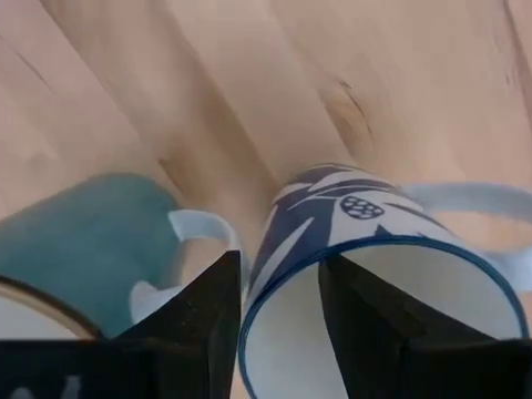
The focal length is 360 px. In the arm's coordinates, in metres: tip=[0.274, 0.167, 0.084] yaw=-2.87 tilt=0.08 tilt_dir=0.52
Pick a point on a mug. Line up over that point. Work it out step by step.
Mug: pixel (345, 214)
Spot straight below the gripper: (284, 173)
Gap right in the picture ≈ 0.018 m
Gap up in the picture ≈ 0.015 m (measured parallel to the ground, though from here the point appears below the landing spot)
Picture right, in the arm's axes = (cos(yaw), sin(yaw)) = (cos(-2.87), sin(-2.87)) = (-0.963, -0.268)
Picture up, in the arm's axes = (-sin(yaw), cos(yaw)) = (0.268, -0.963)
Move = gap right × picture right + gap up × picture up = 0.018 × (-0.963, -0.268) + 0.015 × (0.268, -0.963) = (-0.013, -0.019) m
New position = tip + move = (0.274, 0.167) + (-0.013, -0.019) = (0.261, 0.148) m
Distance to move = √((-0.013)² + (-0.019)²) = 0.023 m
Lined up before moving (within 0.02 m)? 0.023 ≥ 0.02, so no
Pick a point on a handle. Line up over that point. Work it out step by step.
Handle: pixel (194, 223)
Spot straight below the gripper: (284, 173)
Gap right in the picture ≈ -0.043 m
Gap up in the picture ≈ -0.017 m
Picture right, in the arm's axes = (cos(yaw), sin(yaw)) = (cos(-2.87), sin(-2.87)) = (-0.963, -0.268)
Picture up, in the arm's axes = (-sin(yaw), cos(yaw)) = (0.268, -0.963)
Move = gap right × picture right + gap up × picture up = -0.043 × (-0.963, -0.268) + (-0.017) × (0.268, -0.963) = (0.037, 0.028) m
New position = tip + move = (0.274, 0.167) + (0.037, 0.028) = (0.311, 0.195) m
Distance to move = √(0.037² + 0.028²) = 0.046 m
Lined up before moving (within 0.02 m)? 0.046 ≥ 0.02, so no
